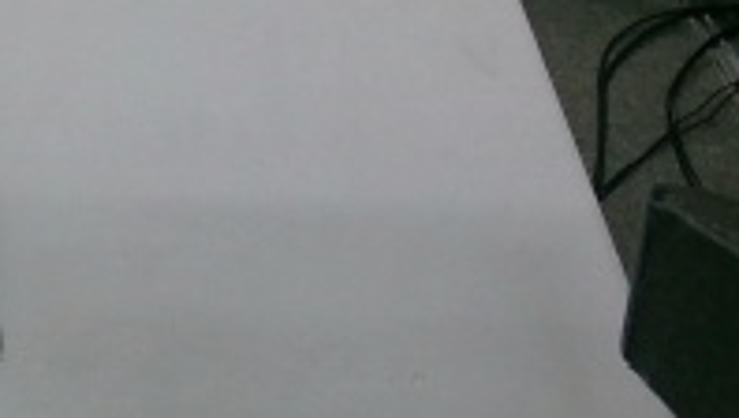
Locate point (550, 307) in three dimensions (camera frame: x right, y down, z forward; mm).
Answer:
(29, 16, 142)

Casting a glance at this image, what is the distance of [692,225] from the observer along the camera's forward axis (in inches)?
3.58

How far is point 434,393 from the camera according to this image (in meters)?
0.13

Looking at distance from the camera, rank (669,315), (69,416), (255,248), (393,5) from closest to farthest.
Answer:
(669,315)
(69,416)
(255,248)
(393,5)

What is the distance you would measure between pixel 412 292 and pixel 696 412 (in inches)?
2.23

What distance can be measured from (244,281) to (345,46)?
6.7 cm

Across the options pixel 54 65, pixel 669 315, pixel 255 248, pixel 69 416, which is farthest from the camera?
pixel 54 65

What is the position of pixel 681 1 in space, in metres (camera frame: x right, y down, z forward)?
(0.496, -0.336, 1.386)

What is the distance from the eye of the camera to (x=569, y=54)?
1.28 meters

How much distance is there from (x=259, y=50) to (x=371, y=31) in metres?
0.03

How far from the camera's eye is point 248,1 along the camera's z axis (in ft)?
0.62

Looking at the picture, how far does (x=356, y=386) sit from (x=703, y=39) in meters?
1.31

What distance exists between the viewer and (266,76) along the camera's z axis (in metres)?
0.17

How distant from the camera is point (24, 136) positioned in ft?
0.51

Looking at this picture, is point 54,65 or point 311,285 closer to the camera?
point 311,285

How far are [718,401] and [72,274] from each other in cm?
9.9

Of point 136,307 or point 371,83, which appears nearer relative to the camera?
point 136,307

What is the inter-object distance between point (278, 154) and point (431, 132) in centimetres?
3.1

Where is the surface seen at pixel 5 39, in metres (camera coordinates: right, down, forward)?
(-0.083, -0.039, 0.175)

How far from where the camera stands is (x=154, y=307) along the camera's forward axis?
13.4cm

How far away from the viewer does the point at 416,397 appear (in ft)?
0.42

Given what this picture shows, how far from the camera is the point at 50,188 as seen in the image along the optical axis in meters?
0.15
